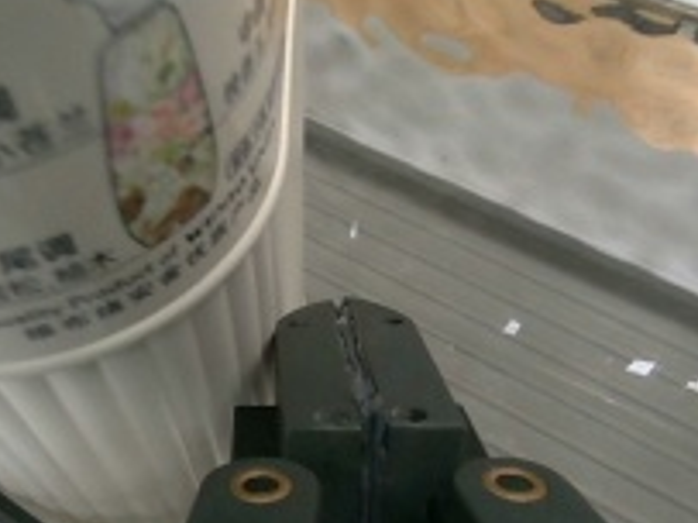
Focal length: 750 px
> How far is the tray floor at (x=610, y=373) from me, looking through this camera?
8 inches
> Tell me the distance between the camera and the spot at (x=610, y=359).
8 inches
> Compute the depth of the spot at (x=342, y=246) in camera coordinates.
9 inches
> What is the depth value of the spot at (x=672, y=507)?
7 inches
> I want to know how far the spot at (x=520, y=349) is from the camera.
8 inches
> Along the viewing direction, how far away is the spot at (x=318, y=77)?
9 inches
